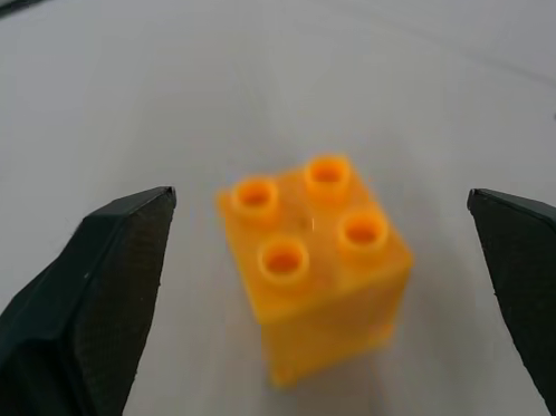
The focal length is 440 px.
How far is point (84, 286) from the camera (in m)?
0.061
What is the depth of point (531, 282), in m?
0.077
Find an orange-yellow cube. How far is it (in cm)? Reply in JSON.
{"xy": [314, 258], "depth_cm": 9.5}
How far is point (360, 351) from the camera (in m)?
0.114
